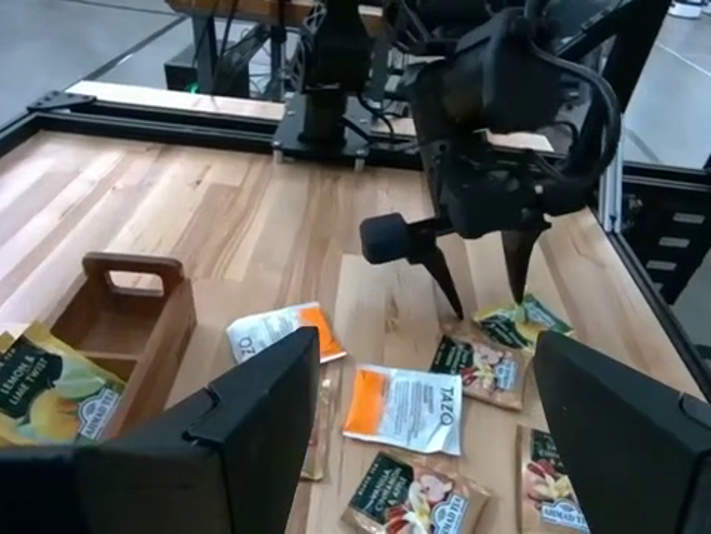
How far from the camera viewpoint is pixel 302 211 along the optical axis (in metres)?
0.551

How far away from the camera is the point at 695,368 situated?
39.7cm

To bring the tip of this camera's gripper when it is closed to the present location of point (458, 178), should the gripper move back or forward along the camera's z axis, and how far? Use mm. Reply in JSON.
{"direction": "forward", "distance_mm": 249}

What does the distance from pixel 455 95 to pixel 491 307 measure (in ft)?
0.661

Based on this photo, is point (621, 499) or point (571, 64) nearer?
point (621, 499)

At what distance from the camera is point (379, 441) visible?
0.325 metres

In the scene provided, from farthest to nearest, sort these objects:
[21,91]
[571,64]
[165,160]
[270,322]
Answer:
[21,91] → [165,160] → [270,322] → [571,64]

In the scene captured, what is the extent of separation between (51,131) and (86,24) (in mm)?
3968

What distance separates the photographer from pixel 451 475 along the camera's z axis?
1.009ft

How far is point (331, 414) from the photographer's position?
343 millimetres

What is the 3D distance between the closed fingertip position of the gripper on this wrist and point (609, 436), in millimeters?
41

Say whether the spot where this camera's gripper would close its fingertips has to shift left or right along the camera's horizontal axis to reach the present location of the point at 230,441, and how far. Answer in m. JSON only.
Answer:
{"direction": "left", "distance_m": 0.034}

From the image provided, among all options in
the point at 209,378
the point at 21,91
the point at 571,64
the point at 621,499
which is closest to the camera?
the point at 621,499

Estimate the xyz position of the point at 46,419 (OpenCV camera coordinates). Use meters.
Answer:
(-0.168, 0.083, 0.273)

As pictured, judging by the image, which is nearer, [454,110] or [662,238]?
[454,110]

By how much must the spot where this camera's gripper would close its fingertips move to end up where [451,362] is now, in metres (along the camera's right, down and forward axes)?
(0.059, 0.058, 0.276)

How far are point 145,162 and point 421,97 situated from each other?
391 mm

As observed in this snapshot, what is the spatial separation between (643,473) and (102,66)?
3749 millimetres

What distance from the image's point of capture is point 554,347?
0.095 m

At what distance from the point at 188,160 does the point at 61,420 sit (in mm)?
409

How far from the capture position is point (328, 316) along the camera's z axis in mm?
421

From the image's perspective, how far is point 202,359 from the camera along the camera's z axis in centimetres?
37.7

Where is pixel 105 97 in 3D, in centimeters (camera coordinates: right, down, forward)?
(-36.5, -24.9, 73.4)

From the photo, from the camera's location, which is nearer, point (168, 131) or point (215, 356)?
point (215, 356)

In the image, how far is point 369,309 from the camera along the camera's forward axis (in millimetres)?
431

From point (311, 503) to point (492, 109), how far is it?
0.886ft

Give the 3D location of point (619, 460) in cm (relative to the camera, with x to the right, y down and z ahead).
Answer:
(4.2, 3.1, 7.2)
